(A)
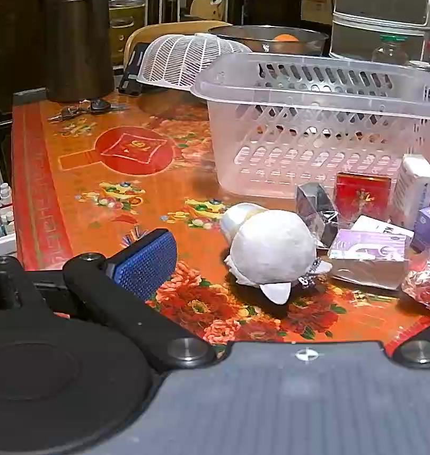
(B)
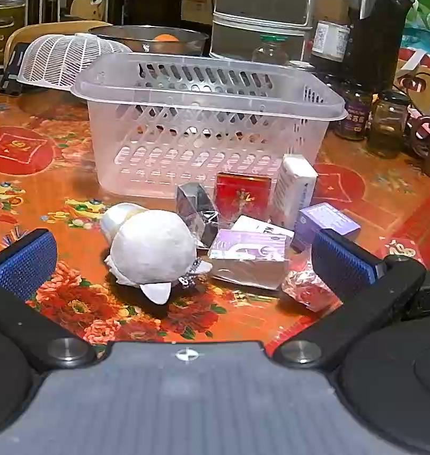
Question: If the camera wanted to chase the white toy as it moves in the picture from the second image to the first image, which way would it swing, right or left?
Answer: right

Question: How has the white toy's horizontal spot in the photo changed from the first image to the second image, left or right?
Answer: left

